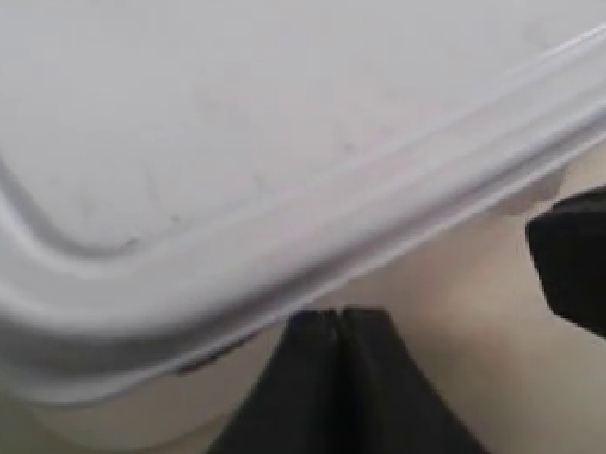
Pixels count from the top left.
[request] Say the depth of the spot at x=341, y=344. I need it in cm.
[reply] The spot at x=341, y=344 sits about 10.5 cm away.
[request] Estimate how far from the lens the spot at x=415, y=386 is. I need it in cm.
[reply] Looks like 9.5 cm.
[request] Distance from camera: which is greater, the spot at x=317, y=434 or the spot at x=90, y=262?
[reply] the spot at x=90, y=262
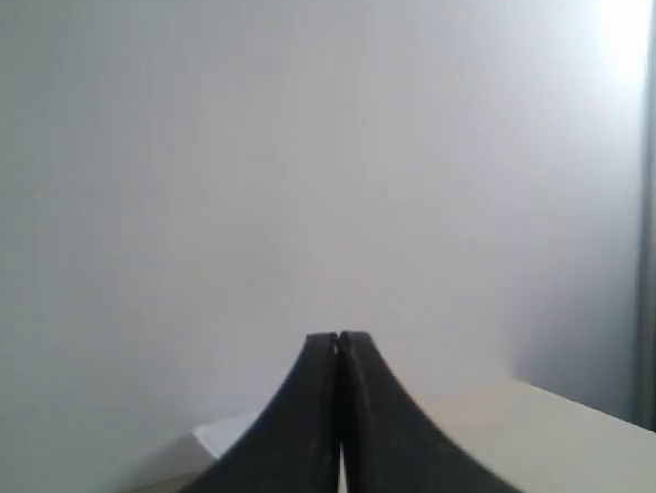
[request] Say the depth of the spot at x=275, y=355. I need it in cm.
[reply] The spot at x=275, y=355 sits about 76.9 cm away.
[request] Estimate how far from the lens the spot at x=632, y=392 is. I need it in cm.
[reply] Looks like 139.7 cm.
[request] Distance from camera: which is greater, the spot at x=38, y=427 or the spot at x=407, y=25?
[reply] the spot at x=407, y=25
